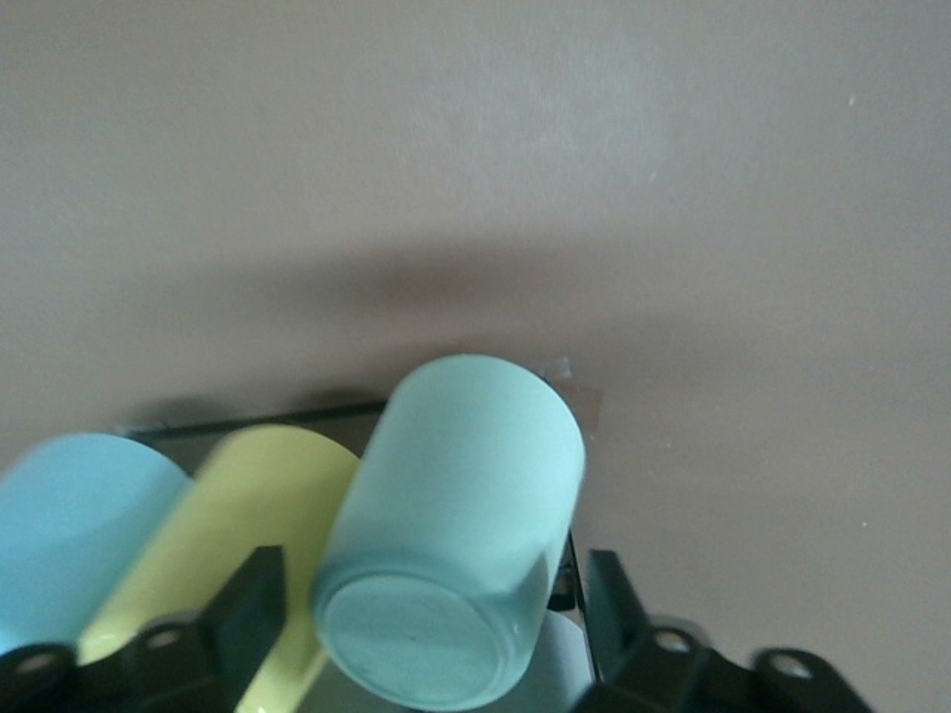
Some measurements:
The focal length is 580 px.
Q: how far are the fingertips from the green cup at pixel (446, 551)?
1.0 inches.
